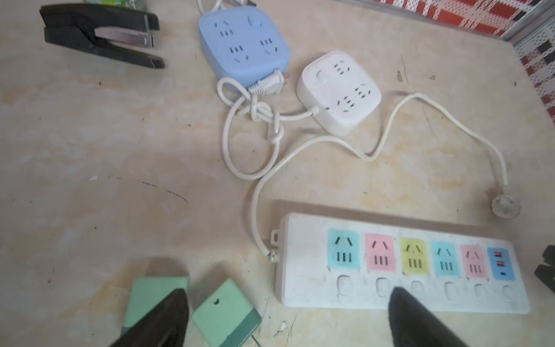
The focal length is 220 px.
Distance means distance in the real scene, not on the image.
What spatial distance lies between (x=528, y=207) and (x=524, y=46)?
17.96 inches

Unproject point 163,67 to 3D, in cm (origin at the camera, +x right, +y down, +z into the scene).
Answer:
(-13.3, -11.7, 27.2)

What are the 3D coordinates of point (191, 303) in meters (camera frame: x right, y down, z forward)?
(-0.076, 0.109, 0.205)

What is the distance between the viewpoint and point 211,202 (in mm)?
238

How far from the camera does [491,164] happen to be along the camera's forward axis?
1.163 ft

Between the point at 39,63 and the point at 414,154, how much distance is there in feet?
1.52

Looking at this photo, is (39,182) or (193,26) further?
(193,26)

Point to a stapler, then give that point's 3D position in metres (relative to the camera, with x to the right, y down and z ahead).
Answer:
[102, 35], at (-0.183, -0.135, 0.246)

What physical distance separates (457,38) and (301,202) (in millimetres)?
509

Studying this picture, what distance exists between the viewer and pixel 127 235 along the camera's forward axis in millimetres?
213

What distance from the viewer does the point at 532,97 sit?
45.3 cm

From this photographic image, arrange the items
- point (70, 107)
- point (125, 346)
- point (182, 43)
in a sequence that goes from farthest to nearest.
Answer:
1. point (182, 43)
2. point (70, 107)
3. point (125, 346)

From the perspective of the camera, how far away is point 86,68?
0.847 ft

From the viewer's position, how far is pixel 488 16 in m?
0.50

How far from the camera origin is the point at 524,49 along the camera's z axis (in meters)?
0.53

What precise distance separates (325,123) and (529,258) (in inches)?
13.90

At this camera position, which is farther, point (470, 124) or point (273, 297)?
point (470, 124)

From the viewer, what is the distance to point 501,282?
249 mm

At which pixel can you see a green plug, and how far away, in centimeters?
(224,319), 18.4 centimeters
